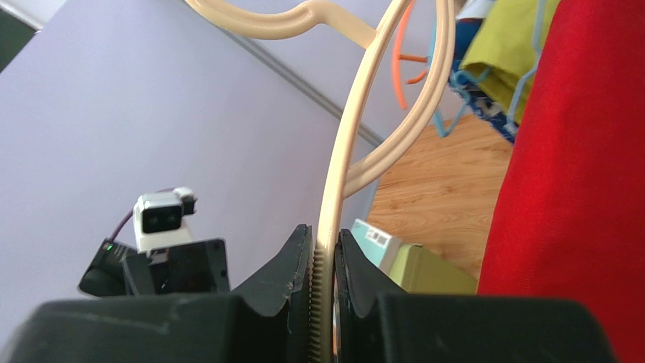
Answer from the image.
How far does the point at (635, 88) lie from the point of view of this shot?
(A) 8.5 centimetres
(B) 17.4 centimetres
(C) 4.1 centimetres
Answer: (B)
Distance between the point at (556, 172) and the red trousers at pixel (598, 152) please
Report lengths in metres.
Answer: 0.025 metres
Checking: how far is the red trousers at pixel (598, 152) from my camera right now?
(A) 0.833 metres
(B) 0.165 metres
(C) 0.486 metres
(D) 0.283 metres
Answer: (B)
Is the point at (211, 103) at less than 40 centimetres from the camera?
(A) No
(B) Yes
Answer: (A)
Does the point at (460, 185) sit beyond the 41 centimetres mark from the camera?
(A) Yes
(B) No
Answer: (A)
